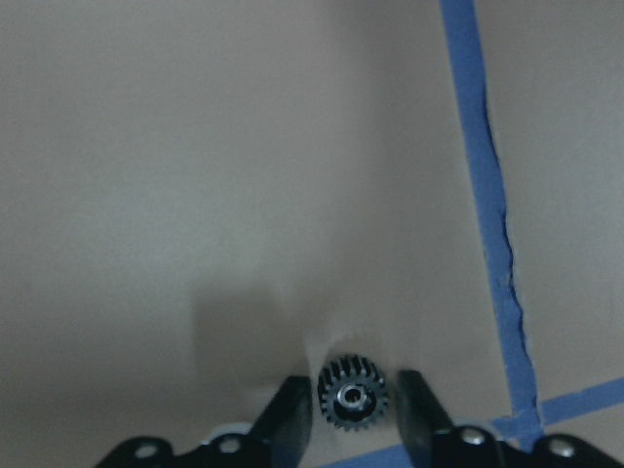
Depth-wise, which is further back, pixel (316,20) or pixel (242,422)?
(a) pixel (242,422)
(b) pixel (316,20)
a
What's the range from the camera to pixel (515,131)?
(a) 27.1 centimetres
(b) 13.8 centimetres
b
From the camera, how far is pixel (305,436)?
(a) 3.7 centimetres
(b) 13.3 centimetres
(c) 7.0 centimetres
b
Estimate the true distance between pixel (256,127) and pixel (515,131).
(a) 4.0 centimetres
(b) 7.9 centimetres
b
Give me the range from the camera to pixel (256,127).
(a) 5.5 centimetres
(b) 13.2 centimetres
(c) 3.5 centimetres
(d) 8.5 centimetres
b
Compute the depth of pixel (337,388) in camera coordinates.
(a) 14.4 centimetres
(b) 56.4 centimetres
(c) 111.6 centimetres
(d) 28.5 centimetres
a
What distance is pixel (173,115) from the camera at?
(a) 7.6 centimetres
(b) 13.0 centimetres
b
